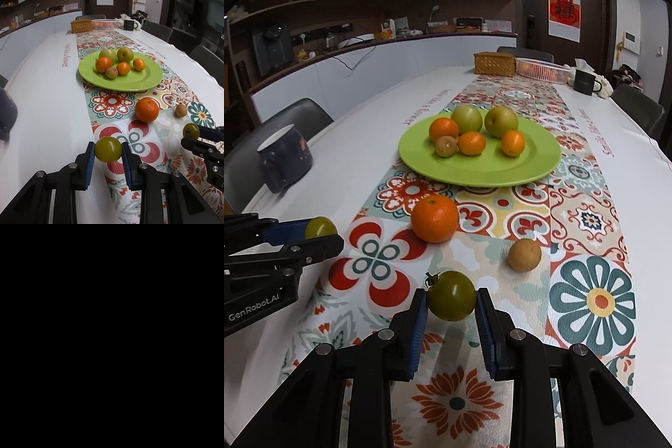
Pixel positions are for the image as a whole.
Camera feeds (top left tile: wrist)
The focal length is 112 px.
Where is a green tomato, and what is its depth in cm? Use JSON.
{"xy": [108, 151], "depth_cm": 10.1}
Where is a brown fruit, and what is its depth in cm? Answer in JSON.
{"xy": [181, 111], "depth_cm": 17.5}
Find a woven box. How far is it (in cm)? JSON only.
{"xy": [81, 26], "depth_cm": 58.8}
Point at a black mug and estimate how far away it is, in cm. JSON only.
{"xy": [129, 25], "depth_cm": 63.3}
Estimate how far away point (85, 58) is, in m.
0.277
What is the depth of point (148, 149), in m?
0.154
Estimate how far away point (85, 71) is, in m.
0.240
